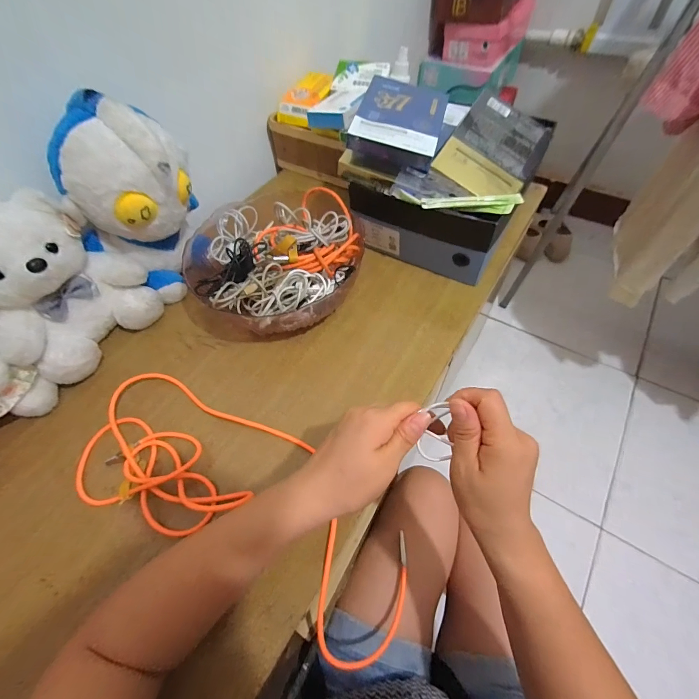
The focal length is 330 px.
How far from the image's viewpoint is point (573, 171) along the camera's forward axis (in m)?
1.26

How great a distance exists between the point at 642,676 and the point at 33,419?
4.034 feet

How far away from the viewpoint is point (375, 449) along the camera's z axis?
0.26 meters

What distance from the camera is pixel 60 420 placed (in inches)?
17.13

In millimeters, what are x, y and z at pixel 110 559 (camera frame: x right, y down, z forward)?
(-254, 222, 353)

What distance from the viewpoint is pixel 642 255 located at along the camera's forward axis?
754mm

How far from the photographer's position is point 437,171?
1.503ft

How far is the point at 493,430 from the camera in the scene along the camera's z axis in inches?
9.65

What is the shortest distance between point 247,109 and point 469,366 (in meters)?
0.92

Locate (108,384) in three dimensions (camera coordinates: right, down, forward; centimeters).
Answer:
(-33.0, 4.8, 45.6)

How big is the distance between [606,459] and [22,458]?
1215 mm

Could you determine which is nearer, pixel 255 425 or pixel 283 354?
pixel 255 425

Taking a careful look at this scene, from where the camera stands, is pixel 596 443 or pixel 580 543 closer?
pixel 580 543

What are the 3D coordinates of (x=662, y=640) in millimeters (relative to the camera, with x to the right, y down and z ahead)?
(676, 629, 720)

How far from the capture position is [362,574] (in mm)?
450

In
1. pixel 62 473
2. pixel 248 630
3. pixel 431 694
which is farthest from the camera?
pixel 62 473

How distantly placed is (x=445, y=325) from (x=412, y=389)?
0.392 feet

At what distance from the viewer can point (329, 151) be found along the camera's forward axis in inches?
24.69

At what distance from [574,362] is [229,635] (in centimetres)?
114.1

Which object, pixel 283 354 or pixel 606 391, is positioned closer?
pixel 283 354

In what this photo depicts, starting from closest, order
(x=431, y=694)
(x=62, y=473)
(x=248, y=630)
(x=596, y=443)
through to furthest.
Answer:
(x=248, y=630) < (x=431, y=694) < (x=62, y=473) < (x=596, y=443)

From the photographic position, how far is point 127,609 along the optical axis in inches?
10.02

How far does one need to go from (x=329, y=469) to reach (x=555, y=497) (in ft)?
3.09
